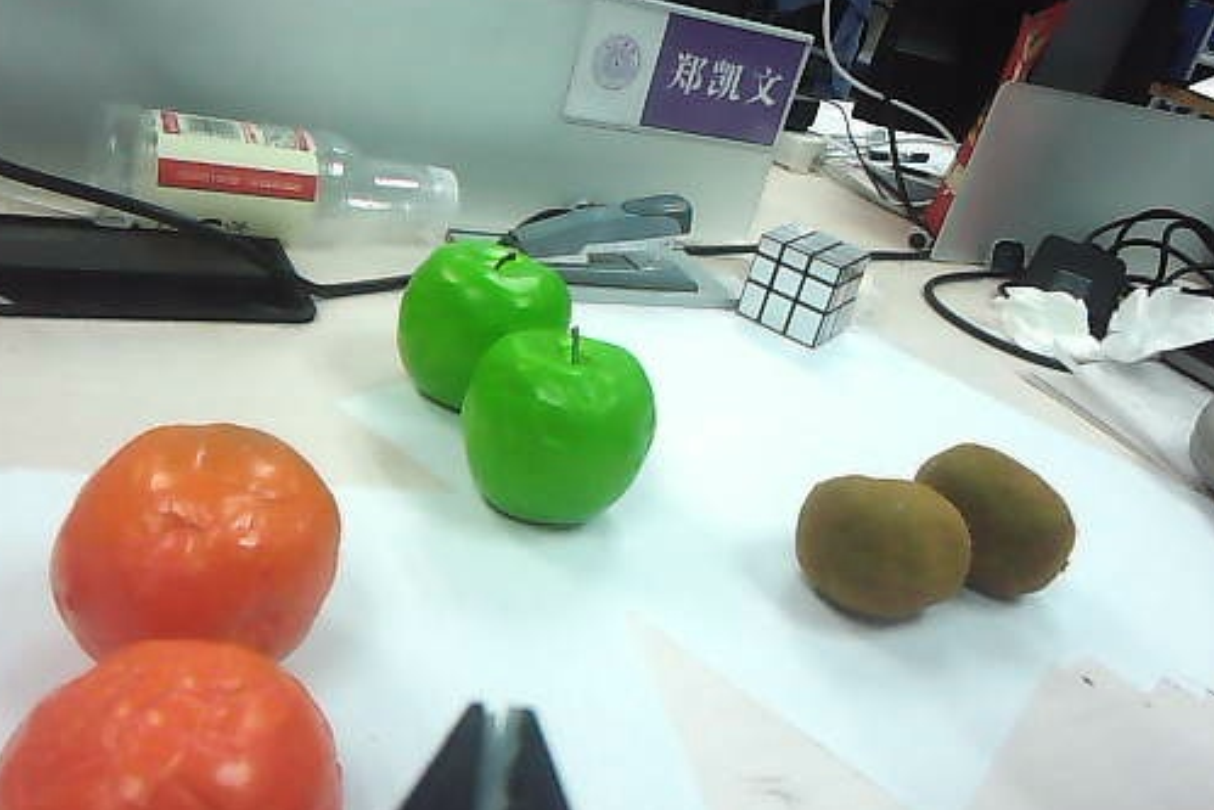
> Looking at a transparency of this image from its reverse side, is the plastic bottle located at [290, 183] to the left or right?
Right
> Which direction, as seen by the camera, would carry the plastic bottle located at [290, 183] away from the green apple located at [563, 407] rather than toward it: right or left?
Left
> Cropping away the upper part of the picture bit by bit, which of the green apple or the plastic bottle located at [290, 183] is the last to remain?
The green apple
